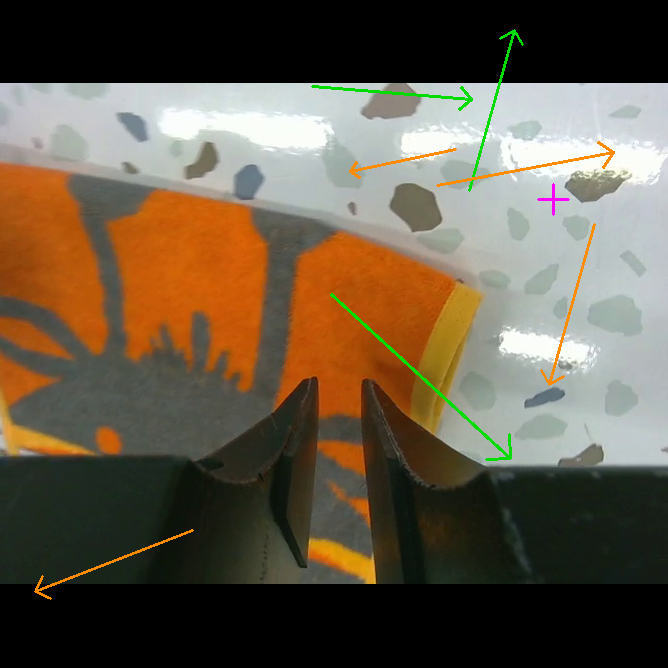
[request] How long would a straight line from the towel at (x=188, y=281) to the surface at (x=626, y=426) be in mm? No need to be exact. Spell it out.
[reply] one hundred ninety-nine millimetres
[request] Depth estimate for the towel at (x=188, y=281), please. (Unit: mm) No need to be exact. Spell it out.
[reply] one hundred eighty-seven millimetres
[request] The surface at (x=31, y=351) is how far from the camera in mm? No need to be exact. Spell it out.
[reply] two hundred twenty-seven millimetres
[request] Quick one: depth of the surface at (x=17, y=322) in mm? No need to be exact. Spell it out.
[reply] two hundred nineteen millimetres
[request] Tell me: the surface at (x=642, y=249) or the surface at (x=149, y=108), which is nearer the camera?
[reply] the surface at (x=642, y=249)
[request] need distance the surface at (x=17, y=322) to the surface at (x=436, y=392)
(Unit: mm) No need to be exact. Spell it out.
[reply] two hundred twenty-two millimetres
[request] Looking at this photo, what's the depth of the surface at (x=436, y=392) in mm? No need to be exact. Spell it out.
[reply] one hundred sixty-four millimetres
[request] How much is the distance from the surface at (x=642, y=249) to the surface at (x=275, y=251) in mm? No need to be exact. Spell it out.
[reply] one hundred thirty-seven millimetres
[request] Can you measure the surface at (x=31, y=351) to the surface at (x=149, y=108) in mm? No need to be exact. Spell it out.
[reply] one hundred fifty millimetres
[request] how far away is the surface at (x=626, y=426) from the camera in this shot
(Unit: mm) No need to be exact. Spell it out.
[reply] one hundred sixty-seven millimetres
